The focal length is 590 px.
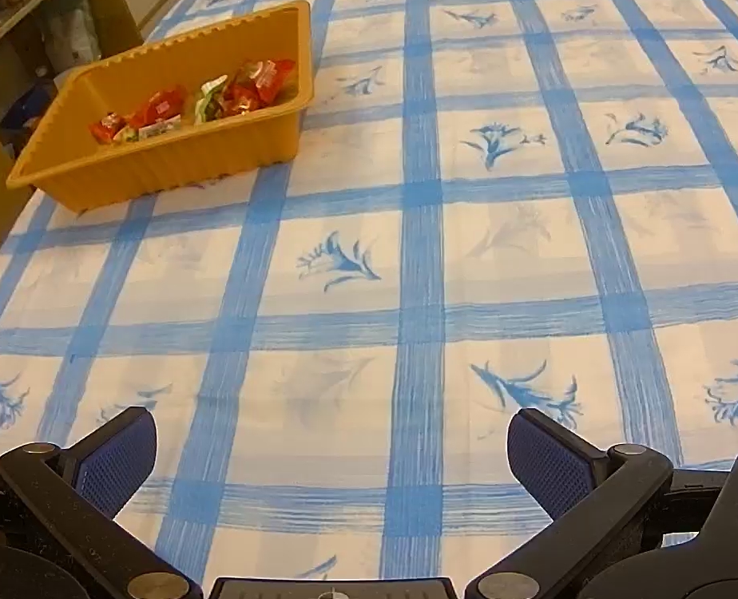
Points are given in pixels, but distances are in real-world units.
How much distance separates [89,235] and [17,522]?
1.485 feet

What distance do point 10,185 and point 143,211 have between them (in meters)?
0.121

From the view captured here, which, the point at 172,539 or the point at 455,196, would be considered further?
the point at 455,196

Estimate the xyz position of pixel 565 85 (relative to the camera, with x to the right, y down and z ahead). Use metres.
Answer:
(0.175, -0.186, 0.482)

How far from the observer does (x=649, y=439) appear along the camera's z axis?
0.279 metres

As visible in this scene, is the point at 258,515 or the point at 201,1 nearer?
the point at 258,515

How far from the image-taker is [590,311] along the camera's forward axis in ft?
1.102

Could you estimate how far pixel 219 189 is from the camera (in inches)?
18.62

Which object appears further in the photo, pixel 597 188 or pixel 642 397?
pixel 597 188

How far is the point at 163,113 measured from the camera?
55.1 cm

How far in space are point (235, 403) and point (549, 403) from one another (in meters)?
0.178

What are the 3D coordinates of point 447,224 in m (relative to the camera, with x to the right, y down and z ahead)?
(0.053, -0.050, 0.400)

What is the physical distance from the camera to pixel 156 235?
0.453m

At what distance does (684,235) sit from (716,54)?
0.270 m

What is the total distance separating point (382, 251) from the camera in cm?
39.7

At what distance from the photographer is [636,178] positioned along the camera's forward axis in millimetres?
395

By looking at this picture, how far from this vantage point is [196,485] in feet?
1.018

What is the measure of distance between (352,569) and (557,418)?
129mm

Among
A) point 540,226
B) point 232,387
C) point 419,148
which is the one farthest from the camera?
point 419,148

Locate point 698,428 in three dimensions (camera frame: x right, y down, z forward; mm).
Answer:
(174, 69, 276)

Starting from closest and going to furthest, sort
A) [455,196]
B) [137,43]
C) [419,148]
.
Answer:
[455,196] < [419,148] < [137,43]

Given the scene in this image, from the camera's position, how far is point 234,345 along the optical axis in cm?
36.8

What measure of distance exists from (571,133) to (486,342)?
0.674 feet
